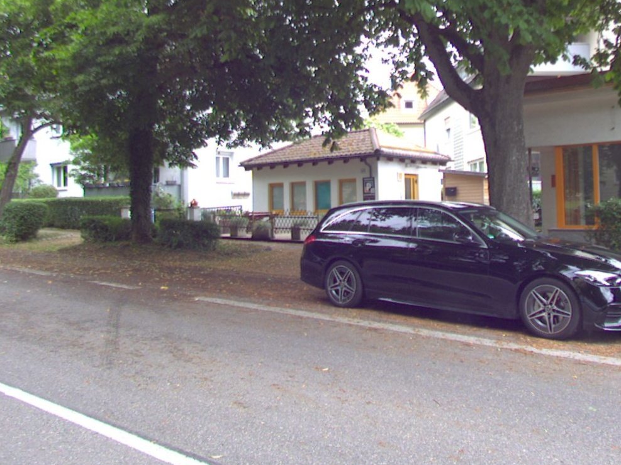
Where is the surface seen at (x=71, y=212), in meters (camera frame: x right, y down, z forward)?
(-10.38, -0.92, 27.96)

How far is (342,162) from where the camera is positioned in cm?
2184

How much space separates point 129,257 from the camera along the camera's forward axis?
1601cm

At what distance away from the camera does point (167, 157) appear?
19552 mm

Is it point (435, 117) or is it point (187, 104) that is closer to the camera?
point (187, 104)

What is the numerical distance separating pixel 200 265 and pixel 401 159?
9706 millimetres

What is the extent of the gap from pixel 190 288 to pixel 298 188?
13.2 metres

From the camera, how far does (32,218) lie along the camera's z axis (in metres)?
22.0

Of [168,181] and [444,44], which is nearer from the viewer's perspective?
[444,44]

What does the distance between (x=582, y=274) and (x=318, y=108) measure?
9.20 metres

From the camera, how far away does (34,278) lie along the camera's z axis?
12343 millimetres

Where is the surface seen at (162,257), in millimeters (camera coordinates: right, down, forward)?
(-3546, 565, 15395)

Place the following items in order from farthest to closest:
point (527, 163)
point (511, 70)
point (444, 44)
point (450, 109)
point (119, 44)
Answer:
point (450, 109) > point (119, 44) > point (444, 44) > point (527, 163) > point (511, 70)

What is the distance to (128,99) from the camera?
1762 cm

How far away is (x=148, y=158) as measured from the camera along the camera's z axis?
55.6ft

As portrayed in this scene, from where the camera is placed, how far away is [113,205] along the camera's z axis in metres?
25.8

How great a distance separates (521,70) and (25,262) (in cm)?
1240

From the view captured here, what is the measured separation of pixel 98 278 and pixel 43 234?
14.0 meters

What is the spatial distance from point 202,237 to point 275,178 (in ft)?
27.8

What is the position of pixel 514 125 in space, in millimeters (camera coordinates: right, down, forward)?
(3244, -1656, 9717)

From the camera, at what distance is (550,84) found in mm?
13816

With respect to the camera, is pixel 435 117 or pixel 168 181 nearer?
pixel 168 181

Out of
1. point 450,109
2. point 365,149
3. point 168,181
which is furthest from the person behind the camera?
point 450,109
